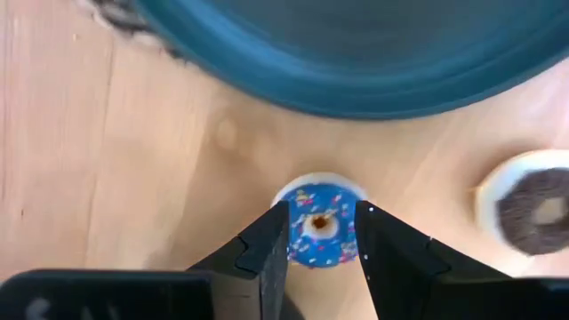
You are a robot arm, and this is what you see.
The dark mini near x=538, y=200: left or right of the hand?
Right.
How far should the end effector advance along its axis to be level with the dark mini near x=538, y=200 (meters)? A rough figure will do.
About 0.03 m.
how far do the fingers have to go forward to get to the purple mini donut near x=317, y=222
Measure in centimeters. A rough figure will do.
About 2 cm.
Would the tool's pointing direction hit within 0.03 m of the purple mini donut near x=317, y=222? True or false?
True.
